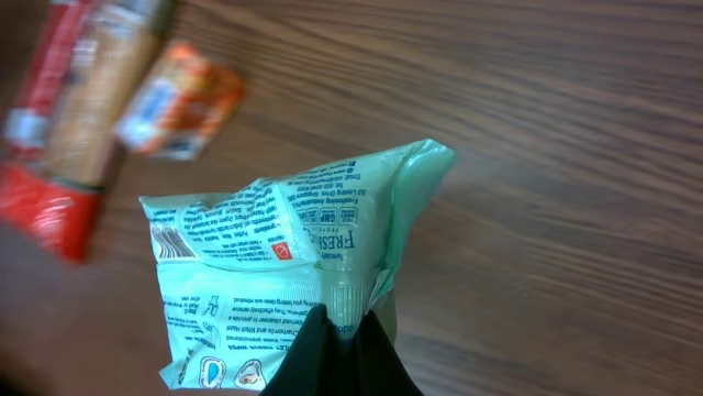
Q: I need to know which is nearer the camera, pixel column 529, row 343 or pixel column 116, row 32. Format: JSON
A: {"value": "pixel column 529, row 343"}
